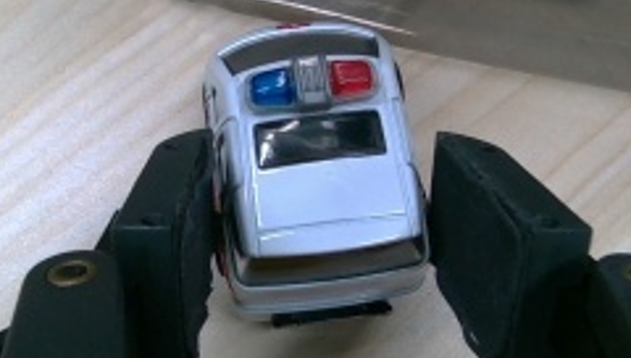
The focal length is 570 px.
[request] If I'm looking through this camera, how far away is the spot at (38, 214)?
[reply] 12.6 centimeters.
[request] If I'm looking through this camera, how far away is the spot at (421, 1)?
[reply] 14.5 centimeters.
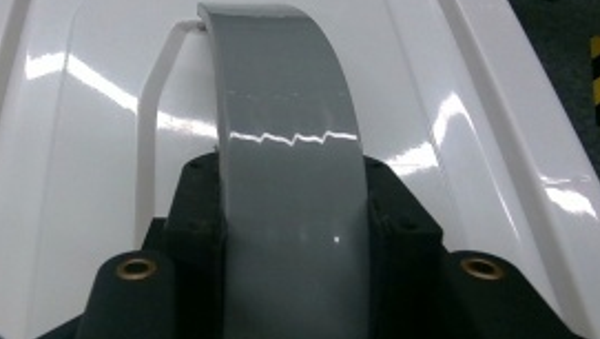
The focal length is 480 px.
[request] If I'm looking through this camera, how far away is the spot at (576, 202)?
[reply] 11.0 centimeters.
[request] If I'm looking through this camera, how far away is the spot at (592, 260)?
[reply] 10.3 centimeters.
